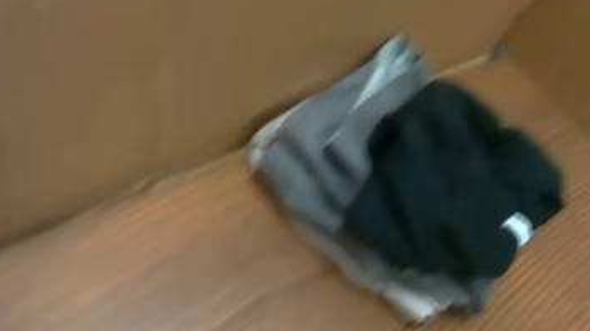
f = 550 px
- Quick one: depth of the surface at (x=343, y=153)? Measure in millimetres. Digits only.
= 547
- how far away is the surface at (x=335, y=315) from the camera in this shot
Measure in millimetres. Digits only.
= 543
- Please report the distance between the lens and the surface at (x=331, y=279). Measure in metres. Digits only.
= 0.567
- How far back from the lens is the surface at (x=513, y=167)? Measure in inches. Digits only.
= 25.1
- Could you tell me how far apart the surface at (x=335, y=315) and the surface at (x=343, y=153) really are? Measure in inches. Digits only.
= 6.4
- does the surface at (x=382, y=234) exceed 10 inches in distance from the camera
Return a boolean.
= True
